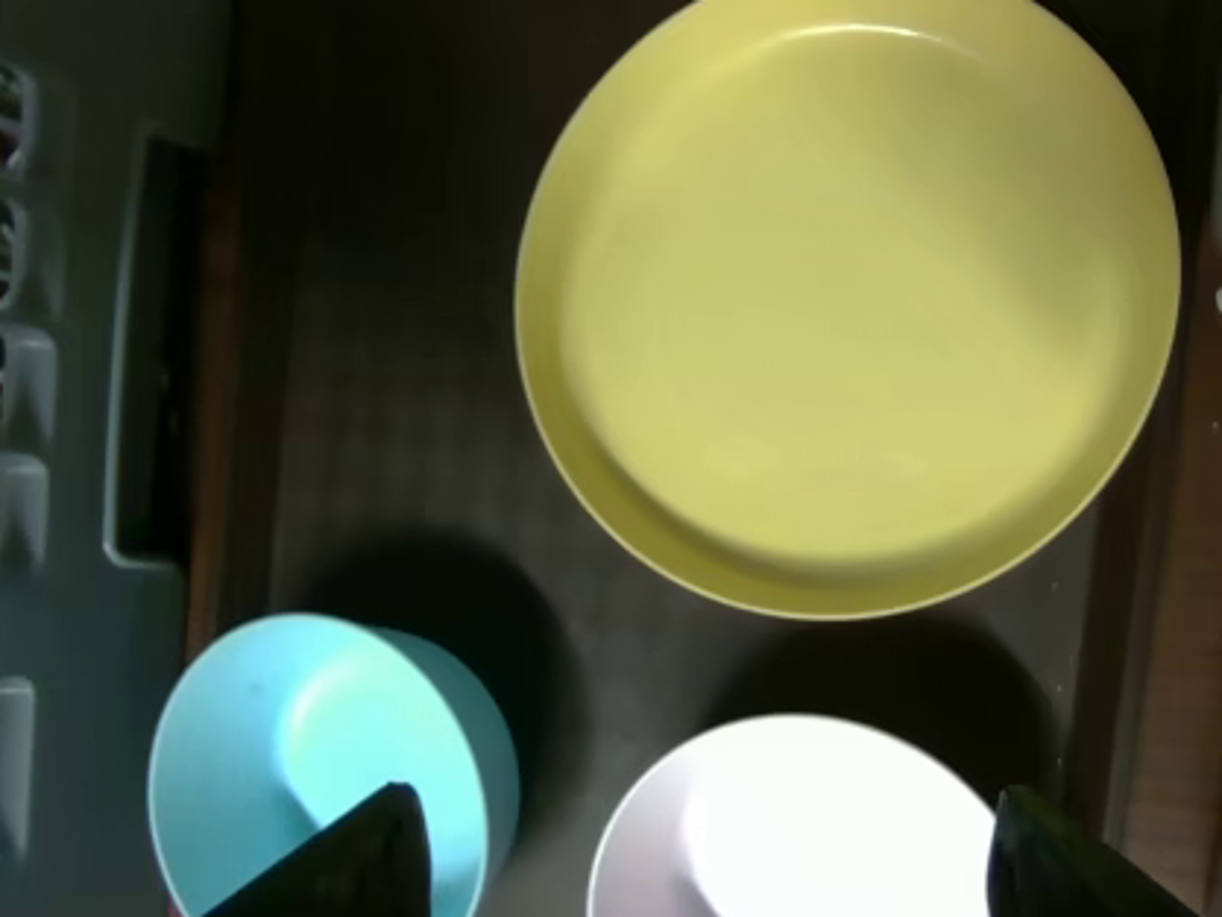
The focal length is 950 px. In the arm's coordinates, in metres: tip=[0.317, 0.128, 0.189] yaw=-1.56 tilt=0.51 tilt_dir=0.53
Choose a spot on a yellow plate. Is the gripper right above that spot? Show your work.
Yellow plate: pixel (854, 250)
Spot straight below the gripper: (874, 648)
Gap right in the picture ≈ -0.006 m
Gap up in the picture ≈ 0.117 m
Picture right, in the arm's axes = (cos(yaw), sin(yaw)) = (cos(-1.56), sin(-1.56)) = (0.011, -1.000)
Picture up, in the arm's axes = (-sin(yaw), cos(yaw)) = (1.000, 0.011)
Move = gap right × picture right + gap up × picture up = -0.006 × (0.011, -1.000) + 0.117 × (1.000, 0.011) = (0.117, 0.007) m
Goal = tip + move = (0.317, 0.128) + (0.117, 0.007) = (0.434, 0.135) m
Distance to move = √(0.117² + 0.007²) = 0.117 m
Lined up (within 0.02 m)? 0.117 ≥ 0.02, so no
